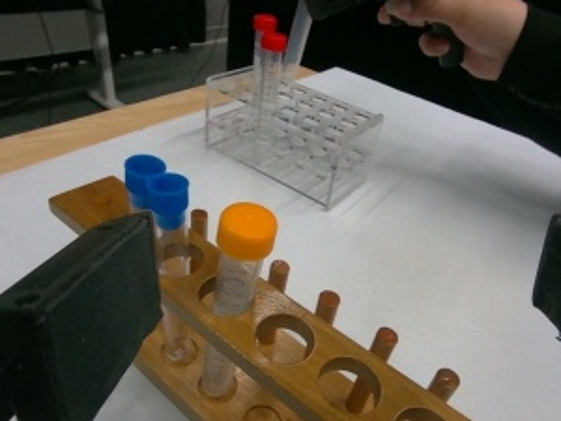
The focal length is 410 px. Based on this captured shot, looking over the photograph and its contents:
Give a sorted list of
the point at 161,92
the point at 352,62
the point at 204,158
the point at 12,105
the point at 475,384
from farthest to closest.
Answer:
the point at 161,92
the point at 12,105
the point at 352,62
the point at 204,158
the point at 475,384

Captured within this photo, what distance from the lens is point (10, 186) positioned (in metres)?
0.347

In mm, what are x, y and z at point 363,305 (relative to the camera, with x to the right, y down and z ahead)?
(59, 67, 283)

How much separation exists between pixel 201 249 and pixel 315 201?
20.3cm

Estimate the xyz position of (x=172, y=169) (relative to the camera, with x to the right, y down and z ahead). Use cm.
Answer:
(-10.1, -3.9, 39.5)

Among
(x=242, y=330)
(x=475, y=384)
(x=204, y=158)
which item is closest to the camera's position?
(x=242, y=330)

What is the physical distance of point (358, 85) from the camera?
25.59 inches

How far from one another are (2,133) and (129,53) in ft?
3.279

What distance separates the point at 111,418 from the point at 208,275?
3.89 inches

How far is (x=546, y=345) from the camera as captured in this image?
0.270m

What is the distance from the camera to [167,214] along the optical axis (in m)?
0.165

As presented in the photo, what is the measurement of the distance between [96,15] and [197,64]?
2.866 feet

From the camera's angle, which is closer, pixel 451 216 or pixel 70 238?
pixel 70 238

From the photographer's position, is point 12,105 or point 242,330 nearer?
point 242,330

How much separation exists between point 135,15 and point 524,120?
2.356m

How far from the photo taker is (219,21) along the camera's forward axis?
2795 mm

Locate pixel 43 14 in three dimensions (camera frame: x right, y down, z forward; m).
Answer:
(-0.858, -0.715, 1.542)

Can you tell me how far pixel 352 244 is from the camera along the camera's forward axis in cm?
33.6

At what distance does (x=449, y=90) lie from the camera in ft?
3.172

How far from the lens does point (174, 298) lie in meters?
0.165

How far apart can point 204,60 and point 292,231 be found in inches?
95.73

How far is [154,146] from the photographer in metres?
0.425

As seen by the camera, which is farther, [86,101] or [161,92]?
[161,92]
